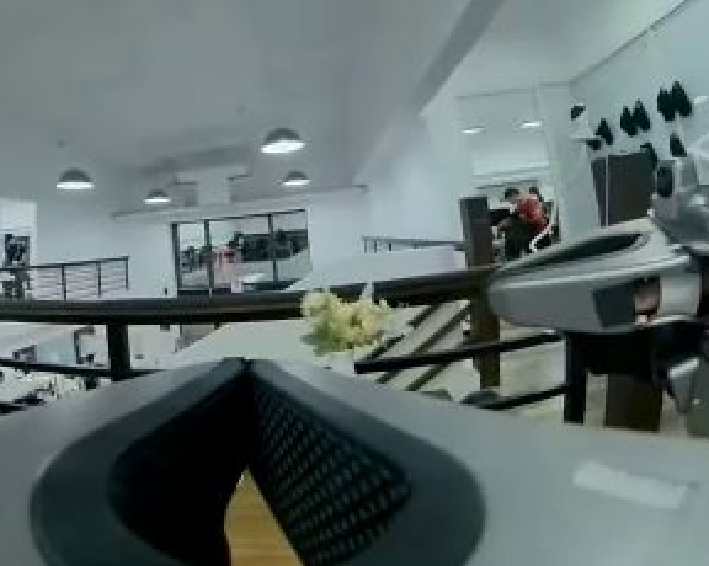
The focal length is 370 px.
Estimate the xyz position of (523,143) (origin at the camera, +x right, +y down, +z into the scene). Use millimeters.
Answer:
(1840, -1357, 3791)

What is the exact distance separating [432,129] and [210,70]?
2563mm

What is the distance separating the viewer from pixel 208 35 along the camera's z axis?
2.943m

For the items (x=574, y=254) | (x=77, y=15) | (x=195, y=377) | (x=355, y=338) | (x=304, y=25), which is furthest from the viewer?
(x=304, y=25)

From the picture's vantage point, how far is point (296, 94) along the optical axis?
440.1 centimetres

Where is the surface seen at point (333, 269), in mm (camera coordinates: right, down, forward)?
(-144, -94, 2706)

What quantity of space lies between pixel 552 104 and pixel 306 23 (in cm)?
267.5

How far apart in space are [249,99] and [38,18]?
9.230 ft

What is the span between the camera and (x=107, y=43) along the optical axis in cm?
257.5

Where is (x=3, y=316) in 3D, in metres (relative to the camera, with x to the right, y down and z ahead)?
(-1.168, 0.196, 0.933)

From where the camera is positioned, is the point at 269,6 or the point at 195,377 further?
the point at 269,6

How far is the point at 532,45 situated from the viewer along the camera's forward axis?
10.375 feet

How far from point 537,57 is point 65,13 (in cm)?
461.0

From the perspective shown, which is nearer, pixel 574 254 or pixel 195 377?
pixel 195 377

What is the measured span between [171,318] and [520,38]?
381.8 centimetres

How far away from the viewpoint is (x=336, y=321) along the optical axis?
0.747m

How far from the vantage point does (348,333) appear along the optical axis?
0.745 meters

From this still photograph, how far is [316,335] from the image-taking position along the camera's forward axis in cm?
76.4

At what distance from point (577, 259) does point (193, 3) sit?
11.876 feet

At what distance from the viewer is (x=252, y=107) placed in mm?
4489

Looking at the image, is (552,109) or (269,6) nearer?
(269,6)

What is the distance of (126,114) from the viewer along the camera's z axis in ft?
12.908

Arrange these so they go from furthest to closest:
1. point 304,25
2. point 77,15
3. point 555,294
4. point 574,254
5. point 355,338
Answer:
point 304,25, point 77,15, point 355,338, point 574,254, point 555,294
